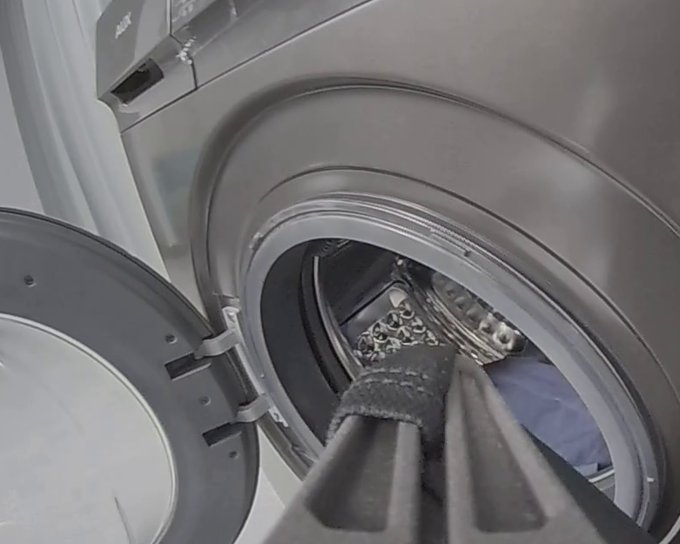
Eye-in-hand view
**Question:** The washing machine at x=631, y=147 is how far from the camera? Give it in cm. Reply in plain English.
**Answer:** 12.7cm from the camera.

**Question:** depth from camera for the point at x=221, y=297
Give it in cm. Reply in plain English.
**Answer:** Roughly 43.7cm from the viewpoint.

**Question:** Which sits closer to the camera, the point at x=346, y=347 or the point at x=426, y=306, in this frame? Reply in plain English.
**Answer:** That's the point at x=346, y=347.

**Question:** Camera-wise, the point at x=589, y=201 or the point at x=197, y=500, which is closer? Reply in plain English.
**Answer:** the point at x=589, y=201

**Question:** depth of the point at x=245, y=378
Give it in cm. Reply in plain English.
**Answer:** The point at x=245, y=378 sits about 46.6cm away.

